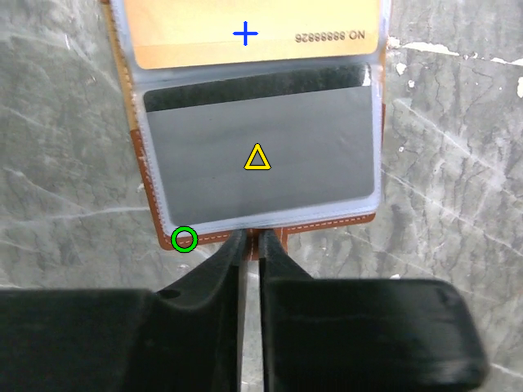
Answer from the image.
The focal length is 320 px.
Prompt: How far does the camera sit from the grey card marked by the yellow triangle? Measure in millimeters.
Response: Roughly 124 mm.

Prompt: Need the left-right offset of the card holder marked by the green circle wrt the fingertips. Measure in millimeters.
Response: Roughly 32 mm left.

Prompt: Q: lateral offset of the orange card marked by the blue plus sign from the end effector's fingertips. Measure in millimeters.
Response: Maybe 4 mm left.

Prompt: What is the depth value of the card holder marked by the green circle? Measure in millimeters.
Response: The depth is 135 mm.

